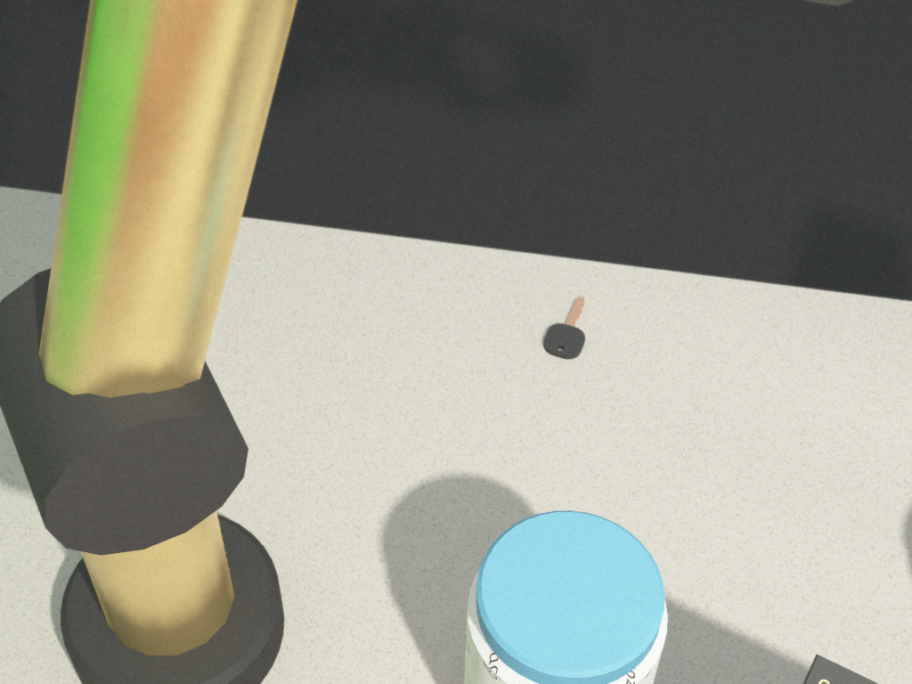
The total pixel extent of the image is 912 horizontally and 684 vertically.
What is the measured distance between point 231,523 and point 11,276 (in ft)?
0.829

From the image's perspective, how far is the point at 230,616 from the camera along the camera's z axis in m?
0.691

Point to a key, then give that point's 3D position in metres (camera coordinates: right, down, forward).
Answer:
(566, 336), at (0.066, -0.003, 0.845)

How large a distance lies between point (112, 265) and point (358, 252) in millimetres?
409

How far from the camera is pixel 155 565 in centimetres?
61.4

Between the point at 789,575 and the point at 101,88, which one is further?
the point at 789,575

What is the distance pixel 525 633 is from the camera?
58.3 cm

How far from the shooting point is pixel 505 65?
209.6 cm

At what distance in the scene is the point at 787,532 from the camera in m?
0.767

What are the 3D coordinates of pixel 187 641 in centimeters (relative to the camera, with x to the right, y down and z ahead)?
(-12.7, 14.1, 67.3)

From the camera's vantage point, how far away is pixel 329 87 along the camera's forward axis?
2.060 m

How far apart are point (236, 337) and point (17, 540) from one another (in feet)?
0.567

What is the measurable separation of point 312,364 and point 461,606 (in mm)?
179

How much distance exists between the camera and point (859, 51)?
212.8cm

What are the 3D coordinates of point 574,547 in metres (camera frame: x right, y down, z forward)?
(0.051, 0.088, 0.609)

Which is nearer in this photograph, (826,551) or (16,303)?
(16,303)

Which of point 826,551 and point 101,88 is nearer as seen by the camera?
point 101,88

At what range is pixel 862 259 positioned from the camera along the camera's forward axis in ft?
6.118
